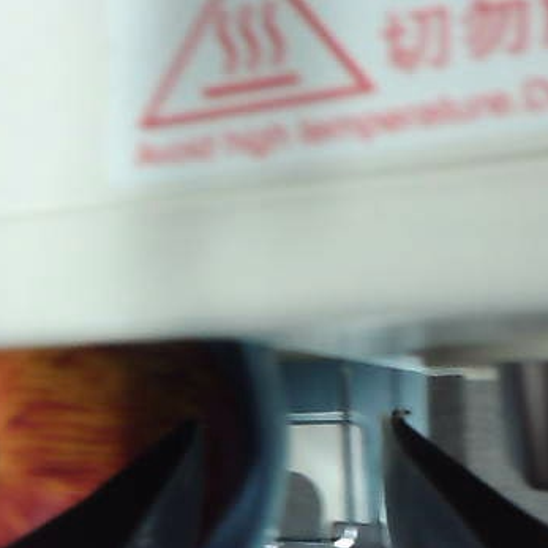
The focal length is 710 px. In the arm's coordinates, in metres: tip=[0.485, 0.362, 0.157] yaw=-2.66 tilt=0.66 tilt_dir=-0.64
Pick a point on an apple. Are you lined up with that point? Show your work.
Apple: pixel (18, 452)
Spot straight below the gripper: (297, 436)
Error right in the image ≈ -0.040 m
Error up in the image ≈ -0.003 m
Image right, in the arm's axes = (cos(yaw), sin(yaw)) = (cos(-2.66), sin(-2.66)) = (-0.886, -0.463)
Image up, in the arm's axes = (-sin(yaw), cos(yaw)) = (0.463, -0.886)
Move = error right × image right + error up × image up = -0.040 × (-0.886, -0.463) + (-0.003) × (0.463, -0.886) = (0.034, 0.021) m
Goal = tip + move = (0.485, 0.362) + (0.034, 0.021) = (0.519, 0.383) m
Distance to move = √(0.034² + 0.021²) = 0.040 m
Lined up (within 0.02 m)? 0.040 ≥ 0.02, so no
